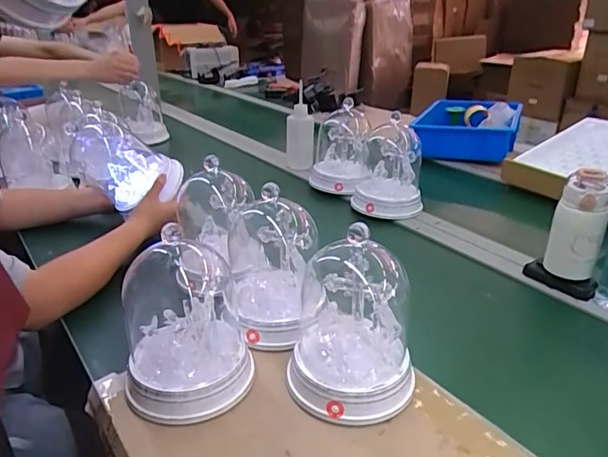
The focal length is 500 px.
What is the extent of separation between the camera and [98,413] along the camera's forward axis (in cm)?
56.8

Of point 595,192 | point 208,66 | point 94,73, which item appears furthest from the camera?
point 208,66

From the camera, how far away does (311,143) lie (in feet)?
4.458

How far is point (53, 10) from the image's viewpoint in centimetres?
43.7

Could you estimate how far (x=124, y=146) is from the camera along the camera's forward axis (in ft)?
3.154

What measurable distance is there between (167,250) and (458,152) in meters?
1.002

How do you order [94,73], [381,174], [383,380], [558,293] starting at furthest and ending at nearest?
[94,73] > [381,174] > [558,293] > [383,380]

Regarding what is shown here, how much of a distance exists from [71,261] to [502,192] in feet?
3.239

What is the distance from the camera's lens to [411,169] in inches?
41.93

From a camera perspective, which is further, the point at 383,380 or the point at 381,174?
the point at 381,174

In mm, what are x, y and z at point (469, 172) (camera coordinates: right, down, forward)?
(411, -138, 1230)

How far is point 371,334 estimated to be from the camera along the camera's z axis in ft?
1.972

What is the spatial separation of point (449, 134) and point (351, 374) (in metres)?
0.939

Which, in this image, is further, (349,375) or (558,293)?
(558,293)

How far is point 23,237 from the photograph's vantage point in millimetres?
1043

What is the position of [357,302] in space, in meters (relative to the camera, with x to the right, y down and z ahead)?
(0.064, 0.089, 0.598)

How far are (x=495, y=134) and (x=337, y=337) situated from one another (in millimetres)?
912

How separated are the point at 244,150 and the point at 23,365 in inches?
35.08

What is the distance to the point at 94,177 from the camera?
1.109 m

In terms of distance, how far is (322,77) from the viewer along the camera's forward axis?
1955 mm

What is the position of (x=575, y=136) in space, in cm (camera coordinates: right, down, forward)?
(70.4, -23.8, 128.3)

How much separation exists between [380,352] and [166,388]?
0.248 meters
